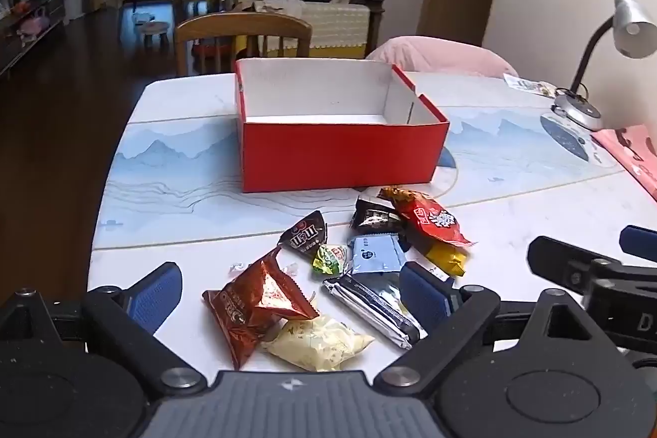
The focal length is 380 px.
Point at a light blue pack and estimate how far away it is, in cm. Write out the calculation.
Pixel: (378, 254)
Edge pixels: (350, 255), (403, 251)
Apparent size = sqrt((403 - 350)^2 + (255 - 251)^2) = 53 px
Real size ≈ 5.8 cm
Depth = focal length * real size / apparent size = 380 * 5.8 / 53 = 41.6 cm
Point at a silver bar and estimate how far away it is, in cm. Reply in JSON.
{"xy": [371, 307], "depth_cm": 34.5}
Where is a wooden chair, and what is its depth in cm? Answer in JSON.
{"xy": [243, 24], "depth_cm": 113.3}
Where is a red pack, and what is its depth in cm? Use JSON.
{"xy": [433, 217], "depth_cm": 41.1}
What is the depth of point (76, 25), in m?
3.626
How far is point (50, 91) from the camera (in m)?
2.303
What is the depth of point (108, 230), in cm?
42.2
